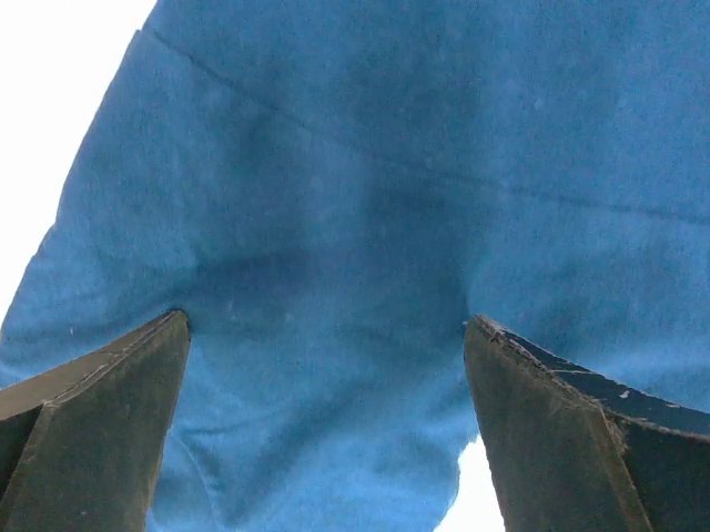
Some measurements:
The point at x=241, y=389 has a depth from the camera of 16.2 cm.
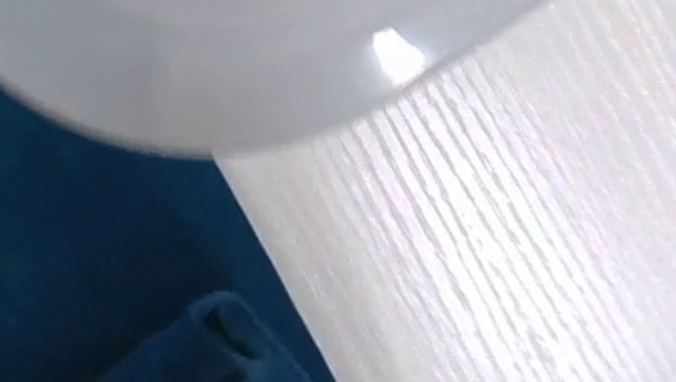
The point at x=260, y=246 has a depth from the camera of 19.6 cm.
